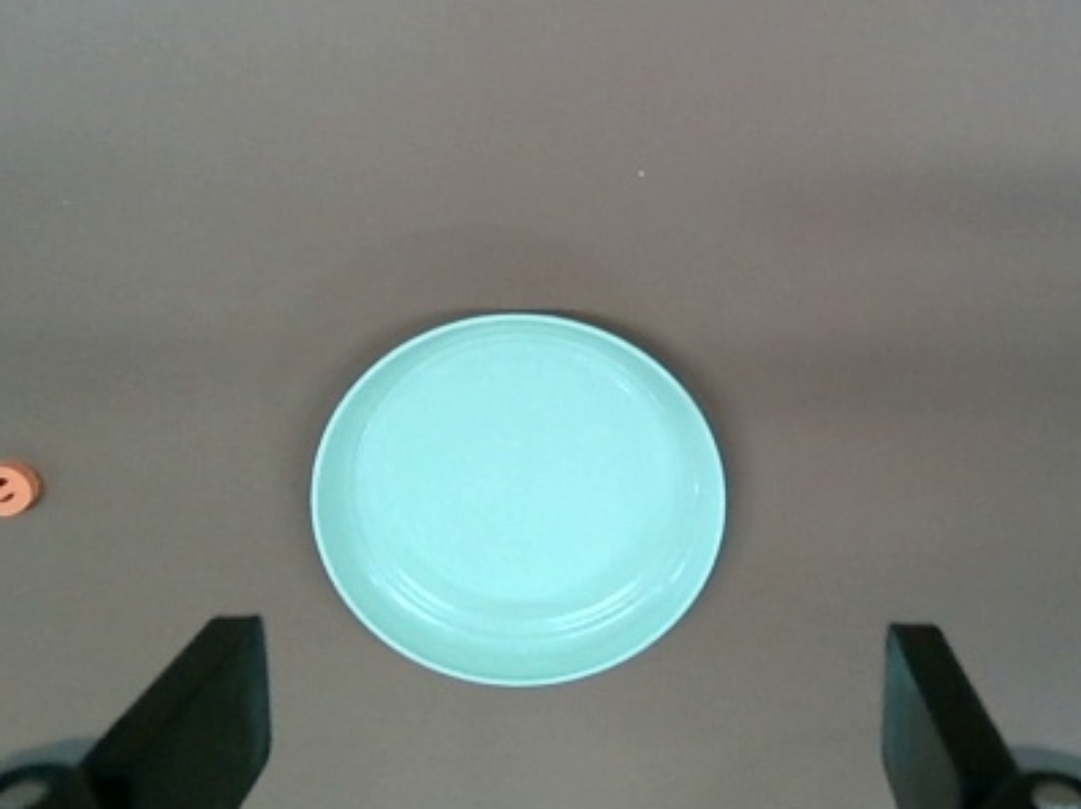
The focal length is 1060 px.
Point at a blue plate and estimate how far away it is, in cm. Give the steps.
Pixel: (520, 503)
Opposite edges: (313, 500), (723, 500)
Span in the image = 723 - 313 = 410 px
Real span ≈ 19.5 cm
Depth = focal length · real span / span in the image = 1060 · 19.5 / 410 = 50.4 cm
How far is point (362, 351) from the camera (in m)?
0.504
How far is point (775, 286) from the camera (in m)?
0.503
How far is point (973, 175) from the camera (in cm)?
49.2
